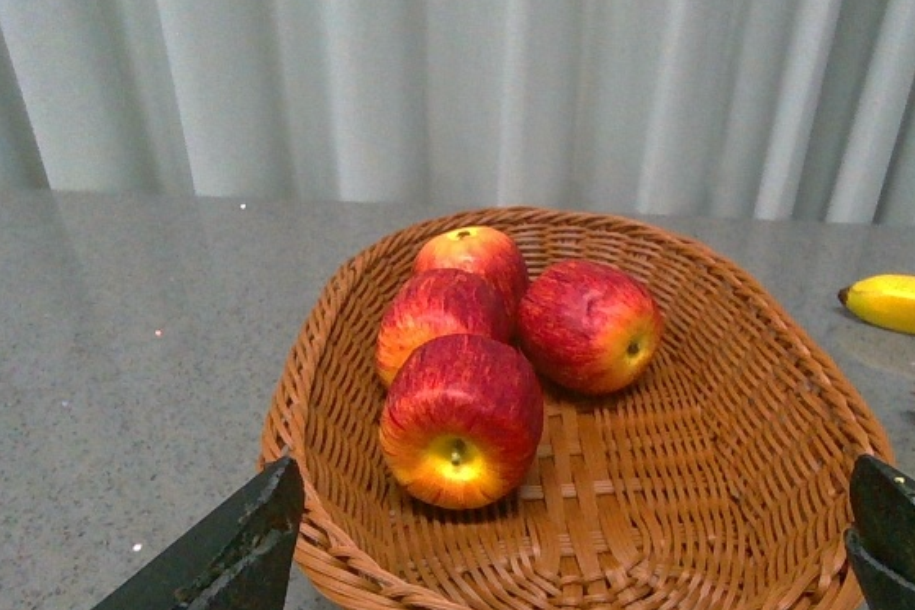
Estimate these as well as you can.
what's the in-plane offset to the brown wicker basket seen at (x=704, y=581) from the tool tip's line
6.7cm to the right; 13.7cm down

How far in front of the tool tip does the brown wicker basket sit along the gripper's pointing direction, ignoring sideways offset?
8.9cm

